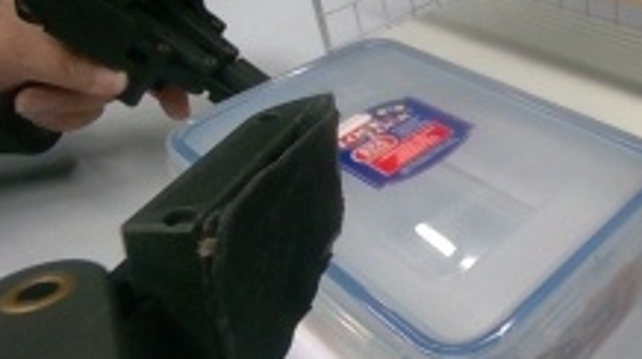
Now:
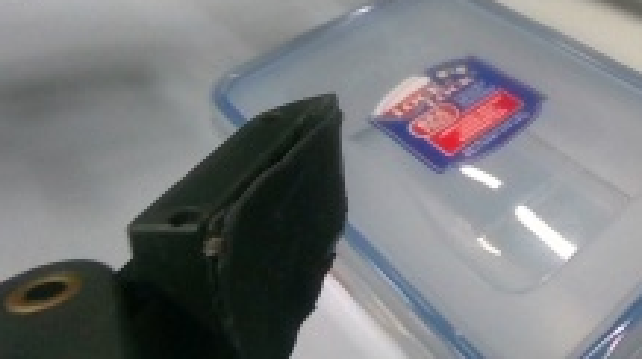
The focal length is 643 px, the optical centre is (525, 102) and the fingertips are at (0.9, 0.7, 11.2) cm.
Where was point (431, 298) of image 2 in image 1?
[368, 288]
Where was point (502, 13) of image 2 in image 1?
[438, 62]
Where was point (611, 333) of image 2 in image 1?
[525, 306]
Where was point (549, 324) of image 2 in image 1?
[470, 302]
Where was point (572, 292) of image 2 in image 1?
[490, 277]
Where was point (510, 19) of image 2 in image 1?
[446, 66]
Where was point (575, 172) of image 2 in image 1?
[496, 184]
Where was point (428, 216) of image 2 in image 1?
[368, 225]
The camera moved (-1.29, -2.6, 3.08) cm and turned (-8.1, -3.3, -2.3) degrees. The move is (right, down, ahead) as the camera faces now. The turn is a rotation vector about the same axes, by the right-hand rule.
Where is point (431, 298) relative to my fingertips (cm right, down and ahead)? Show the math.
Same point in image 1: (368, 288)
Lens distortion: small
Without the rotation = (368, 288) rotated by (8.1, 3.3, 2.3) degrees = (406, 186)
Disparity in y = 186 - 298 = -112 px
Pixels from centre = 186 - 102 = 84 px
Depth = (focal length * move down - pixels from centre * move ahead) / disparity = (643 * (-2.6) - 84 * 3.08) / (-112) = (-1671.8 - 258.72) / (-112) = -1930.52 / (-112) = 17.2 cm
Right of the camera = (x - centre x) * depth / focal length = (431 - 525) * 17.2 / 643 = -2.5 cm
Down from the camera = (y - centre y) * depth / focal length = (298 - 102) * 17.2 / 643 = 5.2 cm
From the fingertips = (right, down, depth) - fingertips = (-2.5, 5.2, 17.2) - (0.9, 0.7, 11.2) = (-3.4, 4.5, 6.0) cm
Would the fingertips close on that exact spot? no
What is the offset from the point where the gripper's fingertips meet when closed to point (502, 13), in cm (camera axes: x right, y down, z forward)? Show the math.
Same point in image 1: (438, 62)
Lens distortion: small
Without the rotation = (438, 62) rotated by (8.1, 3.3, 2.3) degrees = (478, -33)
Disparity in y = -33 - 13 = -46 px
Pixels from centre = -33 - 102 = -135 px
Depth = (focal length * move down - pixels from centre * move ahead) / disparity = (643 * (-2.6) - (-135) * 3.08) / (-46) = (-1671.8 - (-415.8)) / (-46) = -1256 / (-46) = 27.3 cm
Right of the camera = (x - centre x) * depth / focal length = (502 - 525) * 27.3 / 643 = -1.0 cm
Down from the camera = (y - centre y) * depth / focal length = (13 - 102) * 27.3 / 643 = -3.8 cm
From the fingertips = (right, down, depth) - fingertips = (-1.0, -3.8, 27.3) - (0.9, 0.7, 11.2) = (-1.9, -4.5, 16.1) cm
Would the fingertips close on that exact spot? no
